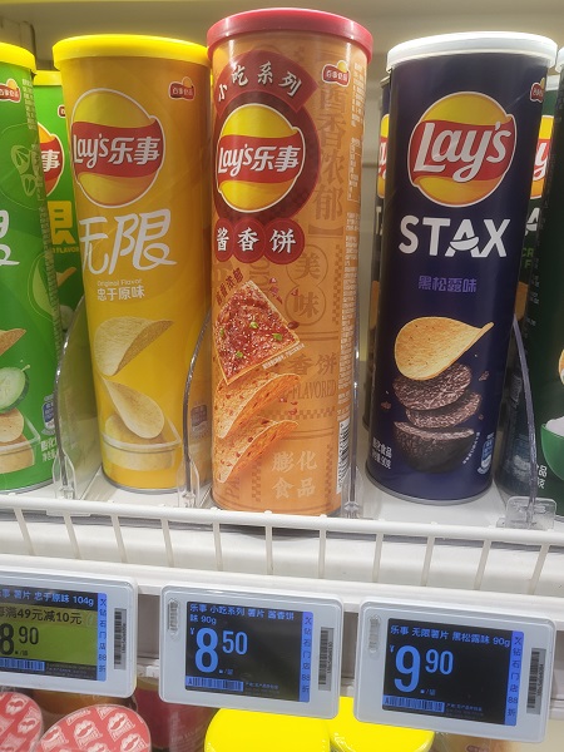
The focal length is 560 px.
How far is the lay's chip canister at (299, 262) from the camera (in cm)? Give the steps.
Opposite edges: (289, 9), (289, 513)
True span ≈ 26.6 cm
Span in the image = 513 - 9 = 504 px
Depth = focal length × true span / span in the image = 560 × 26.6 / 504 = 29.6 cm
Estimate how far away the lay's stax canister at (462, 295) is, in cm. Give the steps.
Opposite edges: (471, 32), (450, 501)
True span ≈ 26.4 cm
Span in the image = √((471 - 450)² + (501 - 32)²) = 469 px
Depth = focal length × true span / span in the image = 560 × 26.4 / 469 = 31.5 cm
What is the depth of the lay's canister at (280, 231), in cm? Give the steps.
Opposite edges: (289, 9), (289, 514)
True span ≈ 26.7 cm
Span in the image = 514 - 9 = 505 px
Depth = focal length × true span / span in the image = 560 × 26.7 / 505 = 29.6 cm
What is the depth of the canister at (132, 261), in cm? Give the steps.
Opposite edges: (129, 35), (129, 490)
True span ≈ 26.4 cm
Span in the image = 490 - 35 = 455 px
Depth = focal length × true span / span in the image = 560 × 26.4 / 455 = 32.5 cm
